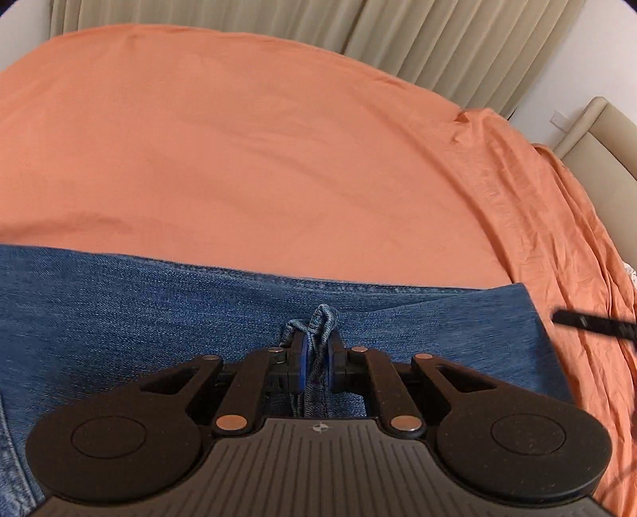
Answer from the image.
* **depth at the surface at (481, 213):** 0.342 meters
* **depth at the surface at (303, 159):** 0.263 meters
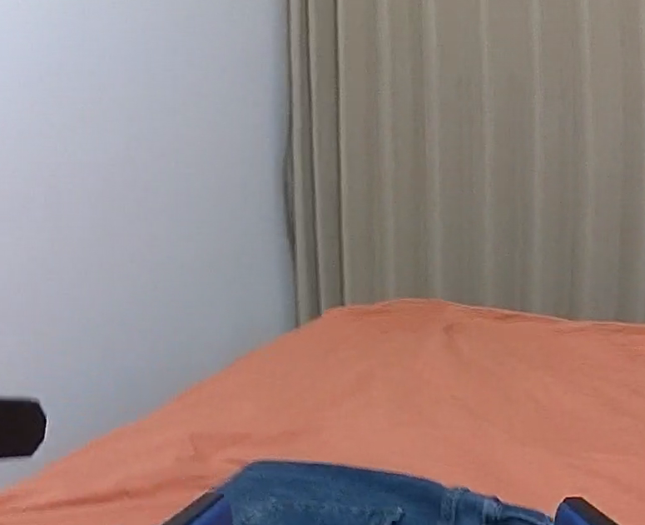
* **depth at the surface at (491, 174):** 1.541 meters
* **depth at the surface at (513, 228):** 1.531 meters
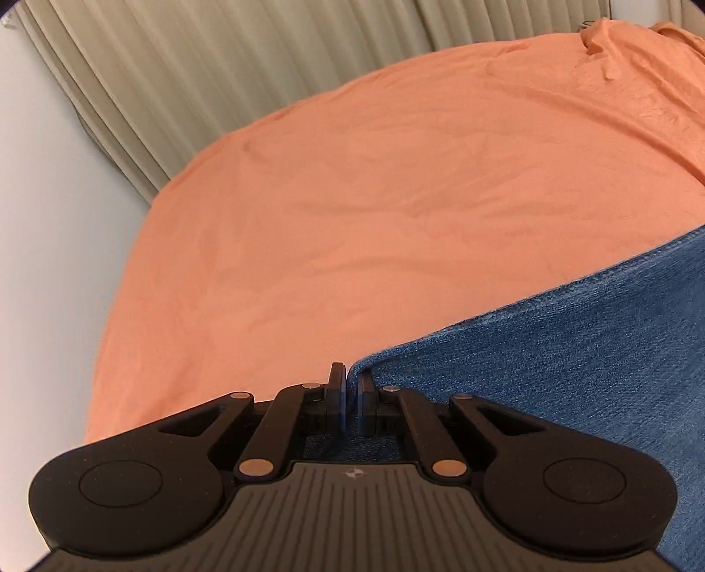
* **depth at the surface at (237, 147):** 0.551 meters
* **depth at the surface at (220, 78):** 0.857 meters
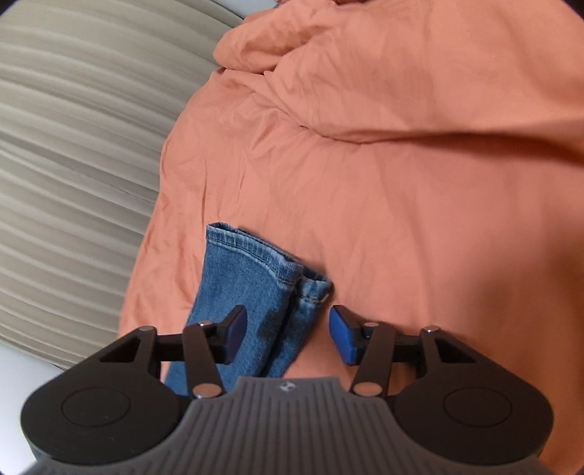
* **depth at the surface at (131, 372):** 0.058 meters
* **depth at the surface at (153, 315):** 0.437 meters
